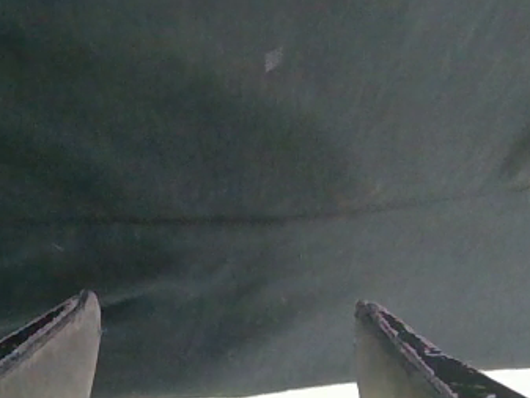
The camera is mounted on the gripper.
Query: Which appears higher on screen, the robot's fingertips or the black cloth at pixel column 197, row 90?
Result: the black cloth at pixel column 197, row 90
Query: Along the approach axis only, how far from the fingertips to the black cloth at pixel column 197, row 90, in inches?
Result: approx. 2 in
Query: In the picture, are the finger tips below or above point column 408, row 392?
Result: above
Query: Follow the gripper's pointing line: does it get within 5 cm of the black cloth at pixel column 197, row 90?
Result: yes
